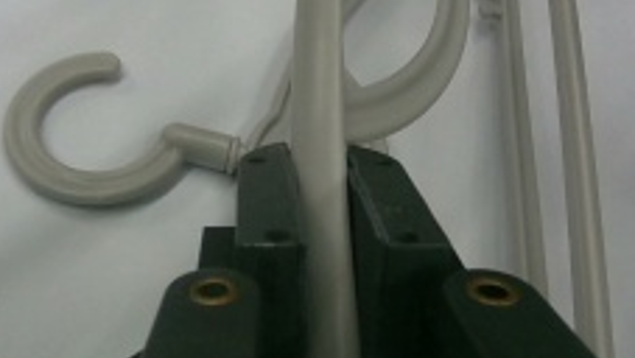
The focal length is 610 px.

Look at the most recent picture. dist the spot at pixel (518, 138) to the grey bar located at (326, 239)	18.8 cm
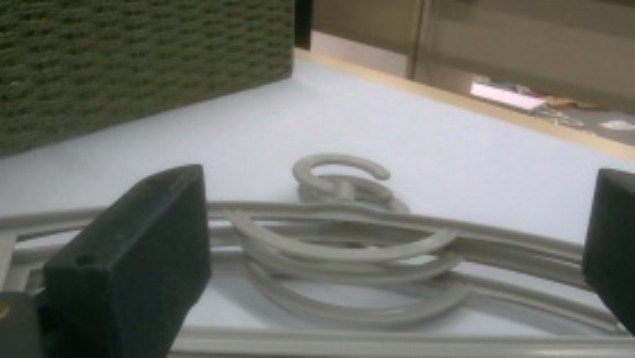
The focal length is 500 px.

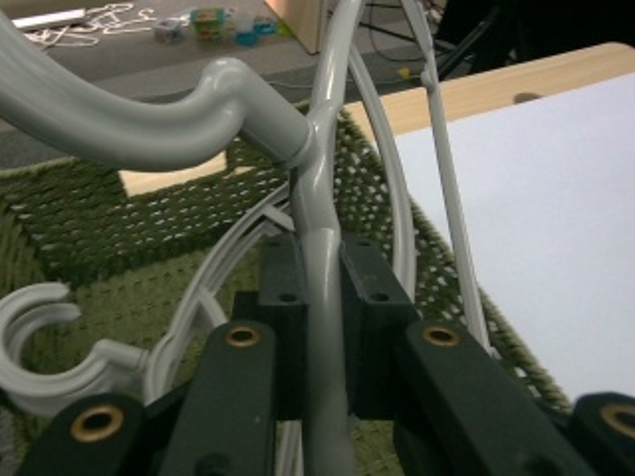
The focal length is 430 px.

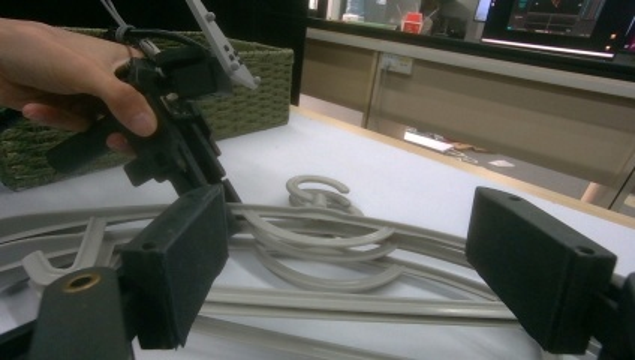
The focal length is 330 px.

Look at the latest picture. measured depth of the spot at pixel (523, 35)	143.0 cm
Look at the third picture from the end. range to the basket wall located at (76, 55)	38.7 cm
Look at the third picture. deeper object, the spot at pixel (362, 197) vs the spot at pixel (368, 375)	the spot at pixel (362, 197)
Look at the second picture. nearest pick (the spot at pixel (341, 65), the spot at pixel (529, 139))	the spot at pixel (529, 139)
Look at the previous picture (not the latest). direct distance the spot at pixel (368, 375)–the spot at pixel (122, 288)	31.8 cm
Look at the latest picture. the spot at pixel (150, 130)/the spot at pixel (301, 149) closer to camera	the spot at pixel (150, 130)
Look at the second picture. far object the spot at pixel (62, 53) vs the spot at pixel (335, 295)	the spot at pixel (62, 53)
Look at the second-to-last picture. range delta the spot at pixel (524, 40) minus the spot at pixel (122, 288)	113.9 cm
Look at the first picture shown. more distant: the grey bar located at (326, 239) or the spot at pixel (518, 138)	the spot at pixel (518, 138)
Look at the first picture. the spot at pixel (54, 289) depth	17.6 cm
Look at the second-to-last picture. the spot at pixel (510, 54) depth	160.4 cm
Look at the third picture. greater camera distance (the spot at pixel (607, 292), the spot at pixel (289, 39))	the spot at pixel (289, 39)
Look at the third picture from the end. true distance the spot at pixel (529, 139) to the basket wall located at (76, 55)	38.5 cm
